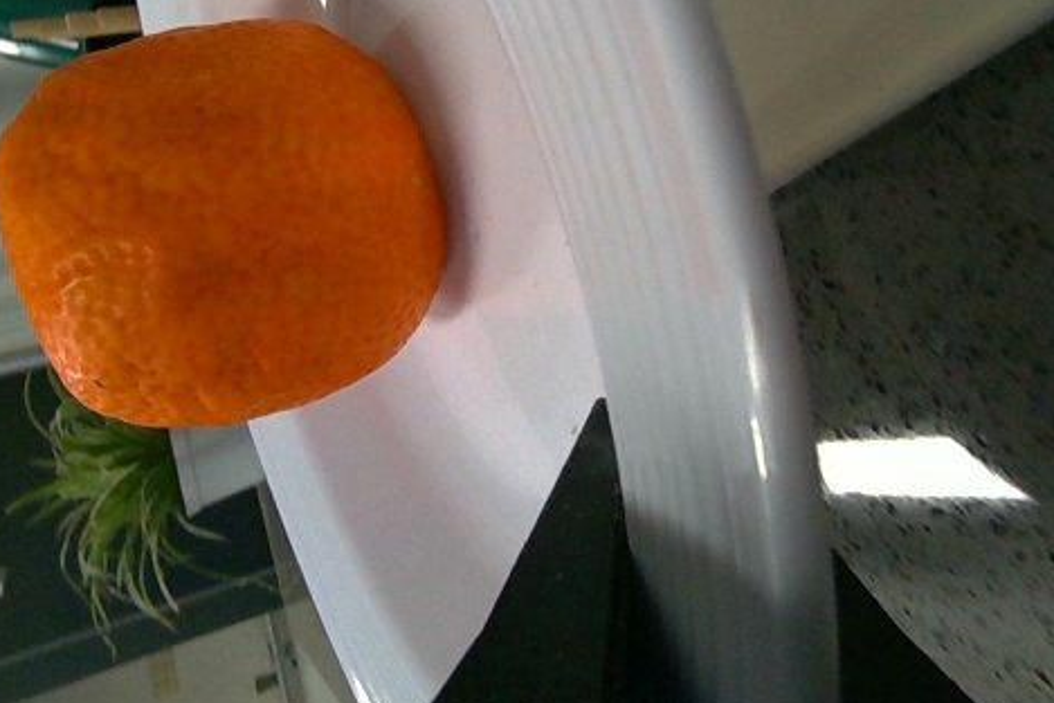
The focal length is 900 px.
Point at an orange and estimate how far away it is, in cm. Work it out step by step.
Location: (219, 196)
Edges: (17, 284), (427, 156)
Size in the image = sqrt((427 - 17)**2 + (284 - 156)**2) = 430 px
True size ~ 6.5 cm
Depth = focal length * true size / size in the image = 900 * 6.5 / 430 = 13.6 cm
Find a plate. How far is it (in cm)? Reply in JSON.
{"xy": [603, 259], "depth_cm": 6.7}
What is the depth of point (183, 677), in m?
0.080
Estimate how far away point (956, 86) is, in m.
0.133
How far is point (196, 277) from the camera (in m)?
0.128
